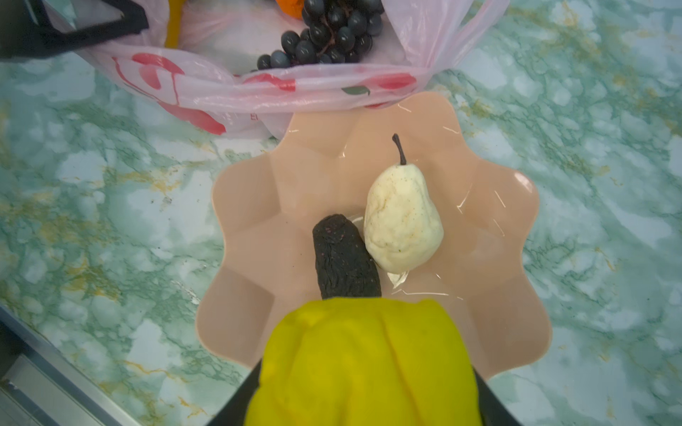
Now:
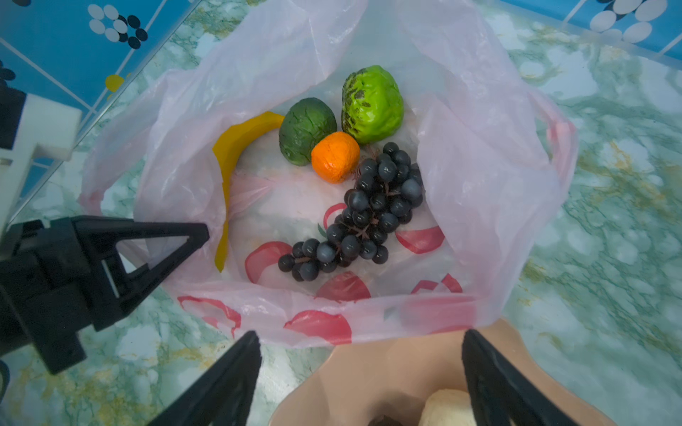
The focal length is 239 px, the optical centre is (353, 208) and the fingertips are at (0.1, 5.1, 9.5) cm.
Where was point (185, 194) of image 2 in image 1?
out of view
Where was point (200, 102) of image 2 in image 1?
out of view
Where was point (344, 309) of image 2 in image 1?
[290, 72]
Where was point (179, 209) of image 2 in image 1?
out of view
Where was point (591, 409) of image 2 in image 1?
[511, 174]
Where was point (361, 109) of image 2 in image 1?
out of view
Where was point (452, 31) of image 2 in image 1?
out of view
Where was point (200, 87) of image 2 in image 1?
out of view
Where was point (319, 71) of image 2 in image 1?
out of view
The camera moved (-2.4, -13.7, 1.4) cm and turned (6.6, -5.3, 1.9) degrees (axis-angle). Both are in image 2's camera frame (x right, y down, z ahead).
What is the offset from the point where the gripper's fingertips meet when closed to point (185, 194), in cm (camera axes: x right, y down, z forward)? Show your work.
In image 1: out of view, so can't triangulate
Depth ~ 19.1 cm
Right of the camera ~ -13.6 cm
Down from the camera ~ -1.1 cm
Offset = (right, down, depth) - fingertips = (-13.6, -1.1, 19.1) - (0.1, 5.1, 9.5) = (-13.7, -6.2, 9.6) cm
Is that point where the fingertips would close? no
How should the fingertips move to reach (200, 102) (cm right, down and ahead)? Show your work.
In image 1: out of view, so can't triangulate
Depth ~ 16.7 cm
Right of the camera ~ -10.8 cm
Down from the camera ~ -7.0 cm
Offset = (right, down, depth) - fingertips = (-10.8, -7.0, 16.7) - (0.1, 5.1, 9.5) = (-10.9, -12.1, 7.2) cm
Is that point where the fingertips would close? no
